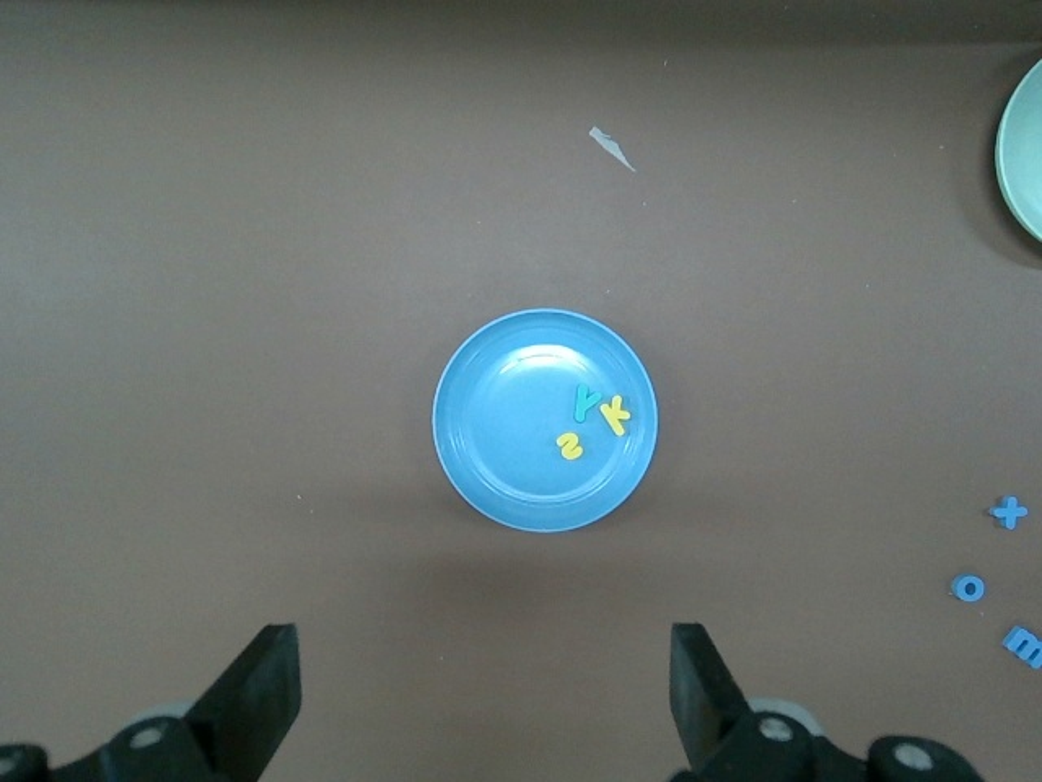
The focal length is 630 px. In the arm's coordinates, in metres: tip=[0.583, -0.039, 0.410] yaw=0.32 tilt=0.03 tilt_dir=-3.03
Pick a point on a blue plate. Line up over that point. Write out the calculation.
Blue plate: pixel (505, 422)
Where the gripper would land: (529, 429)
Error right in the image: about -0.022 m
Error up in the image: about 0.006 m
Image right, in the arm's axes = (cos(yaw), sin(yaw)) = (cos(0.32), sin(0.32)) = (0.949, 0.315)
Image up, in the arm's axes = (-sin(yaw), cos(yaw)) = (-0.315, 0.949)
Move = error right * image right + error up * image up = -0.022 * (0.949, 0.315) + 0.006 * (-0.315, 0.949) = (-0.023, -0.001) m
Goal = tip + move = (0.583, -0.039) + (-0.023, -0.001) = (0.560, -0.040) m
Length of the move = sqrt((-0.023)^2 + (-0.001)^2) = 0.023 m
Lined up to begin with (within 0.02 m)? 0.023 >= 0.02, so no
